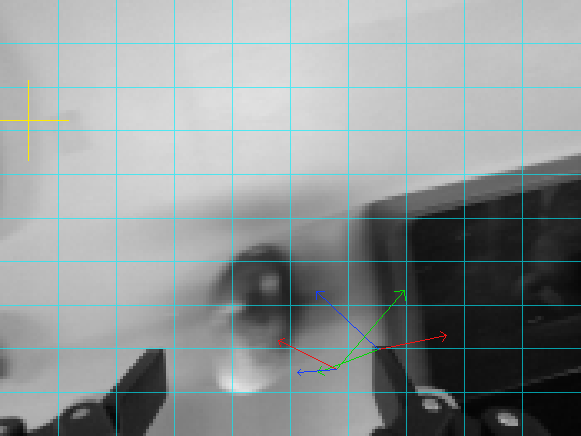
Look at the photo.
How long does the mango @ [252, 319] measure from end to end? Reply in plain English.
Based on the photo, the length of the mango @ [252, 319] is estimated at 11.6 centimeters.
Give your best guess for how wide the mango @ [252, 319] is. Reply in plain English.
The breadth of the mango @ [252, 319] is about 6.5 centimeters.
